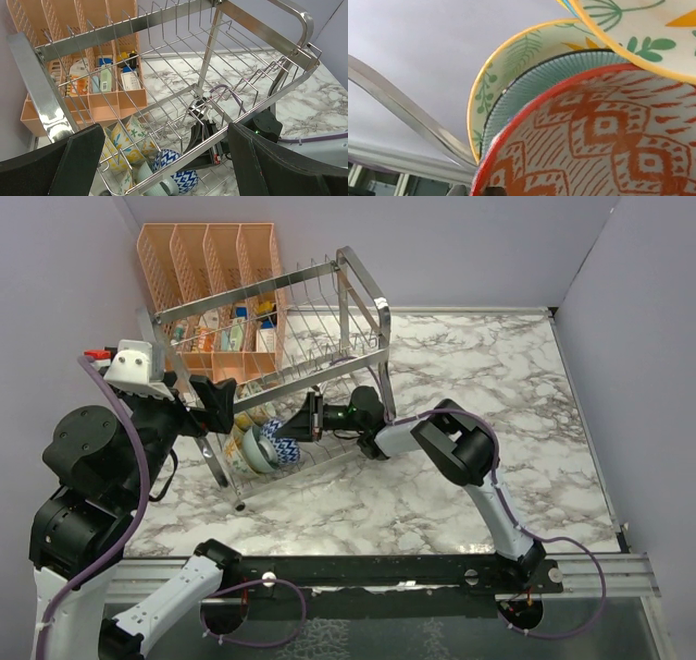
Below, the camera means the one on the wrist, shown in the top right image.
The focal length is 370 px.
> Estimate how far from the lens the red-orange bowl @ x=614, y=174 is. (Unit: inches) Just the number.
6.7
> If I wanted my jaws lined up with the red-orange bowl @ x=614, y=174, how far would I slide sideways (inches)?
2.5 right
